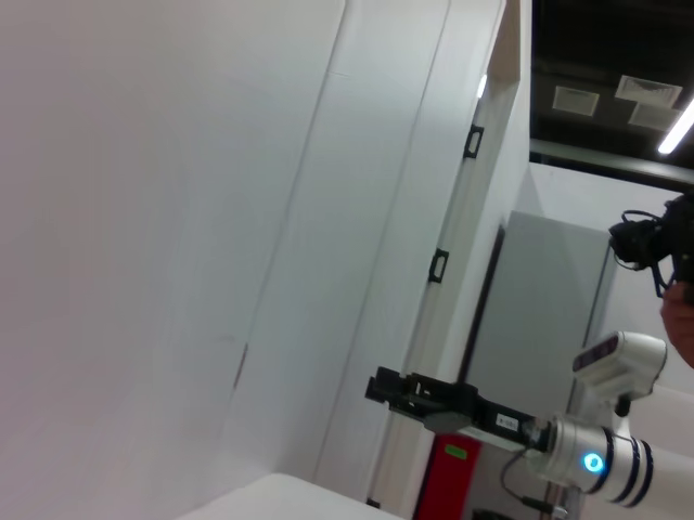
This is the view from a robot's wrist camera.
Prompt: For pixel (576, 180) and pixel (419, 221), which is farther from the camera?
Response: Pixel (576, 180).

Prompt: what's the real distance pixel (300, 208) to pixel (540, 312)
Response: 166.5 centimetres.

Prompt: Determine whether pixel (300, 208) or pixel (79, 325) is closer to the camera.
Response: Pixel (79, 325).

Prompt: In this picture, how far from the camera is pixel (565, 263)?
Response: 214.3 centimetres.

